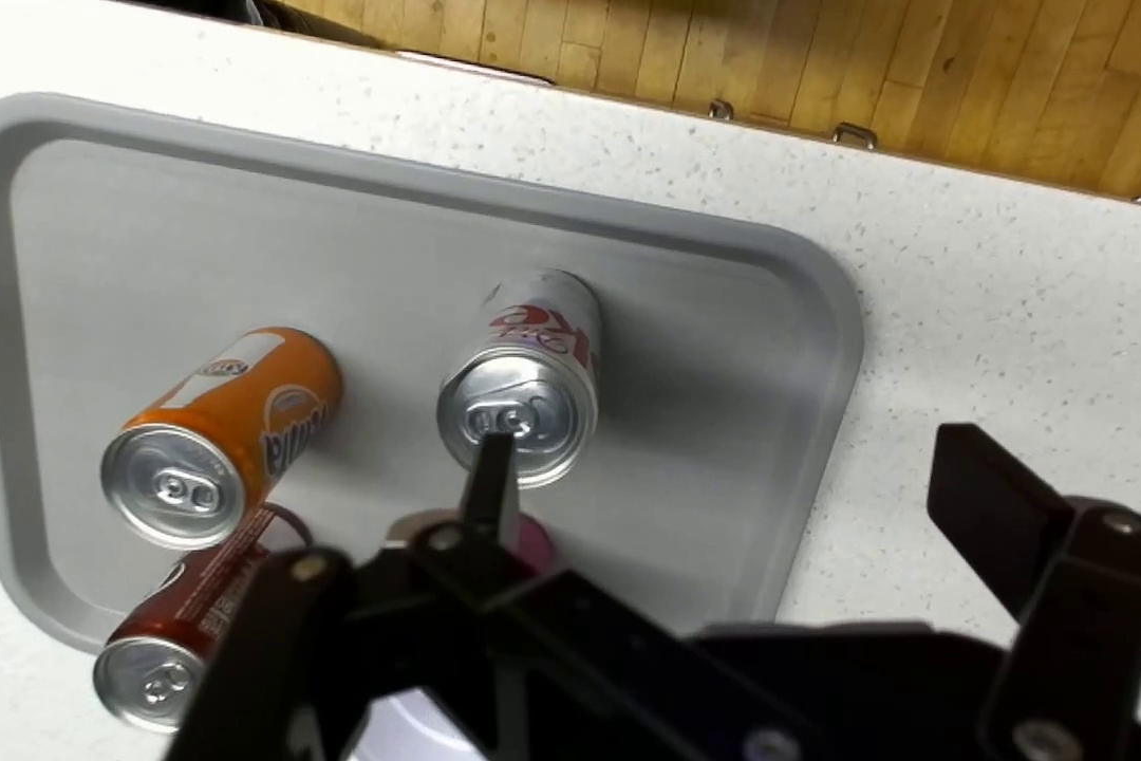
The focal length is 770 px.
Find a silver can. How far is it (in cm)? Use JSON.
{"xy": [518, 392], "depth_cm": 25.9}
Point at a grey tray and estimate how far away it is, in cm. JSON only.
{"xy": [156, 234], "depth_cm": 35.6}
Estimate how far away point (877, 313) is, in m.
0.353
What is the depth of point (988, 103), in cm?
110.9
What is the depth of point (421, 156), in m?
0.339
